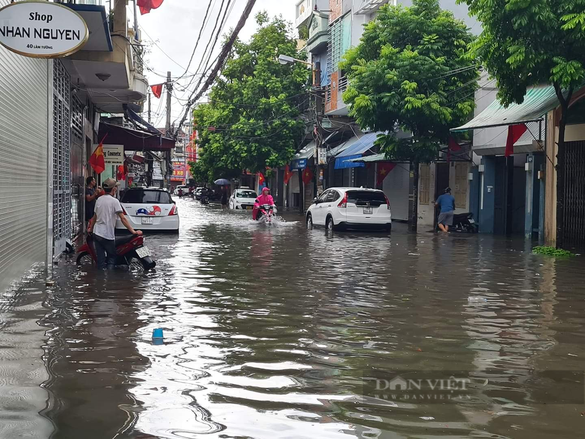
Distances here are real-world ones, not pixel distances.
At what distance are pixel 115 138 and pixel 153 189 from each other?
10170 millimetres

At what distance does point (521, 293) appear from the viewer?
1098 centimetres

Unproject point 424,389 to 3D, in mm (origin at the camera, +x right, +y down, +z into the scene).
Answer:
(987, 1266, 5562)

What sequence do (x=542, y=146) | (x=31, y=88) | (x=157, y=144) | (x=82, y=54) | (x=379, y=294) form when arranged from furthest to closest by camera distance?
(x=157, y=144)
(x=542, y=146)
(x=82, y=54)
(x=31, y=88)
(x=379, y=294)

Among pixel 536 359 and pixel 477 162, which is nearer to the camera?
pixel 536 359

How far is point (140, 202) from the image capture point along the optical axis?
22.9m

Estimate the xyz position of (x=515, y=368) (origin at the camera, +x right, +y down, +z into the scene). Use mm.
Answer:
(1876, 1254, 6277)

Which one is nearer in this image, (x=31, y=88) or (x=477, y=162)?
(x=31, y=88)

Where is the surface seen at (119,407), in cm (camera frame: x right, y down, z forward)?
(-115, 125, 495)

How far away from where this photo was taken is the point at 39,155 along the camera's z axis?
43.5 ft

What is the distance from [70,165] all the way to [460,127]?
1121cm

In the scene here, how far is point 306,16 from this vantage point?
50781mm

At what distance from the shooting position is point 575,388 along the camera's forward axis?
5664 millimetres

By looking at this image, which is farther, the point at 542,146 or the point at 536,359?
the point at 542,146

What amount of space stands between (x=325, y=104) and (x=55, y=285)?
2975 cm

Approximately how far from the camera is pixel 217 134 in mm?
50781

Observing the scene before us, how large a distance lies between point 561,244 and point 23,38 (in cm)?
1319

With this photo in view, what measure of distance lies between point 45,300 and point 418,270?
7.01 m

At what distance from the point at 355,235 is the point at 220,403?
19.1 metres

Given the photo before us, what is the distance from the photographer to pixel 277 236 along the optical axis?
2291 centimetres

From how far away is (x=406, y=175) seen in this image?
34938 millimetres

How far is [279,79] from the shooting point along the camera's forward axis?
152 feet

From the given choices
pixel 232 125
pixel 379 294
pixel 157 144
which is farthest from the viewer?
pixel 232 125
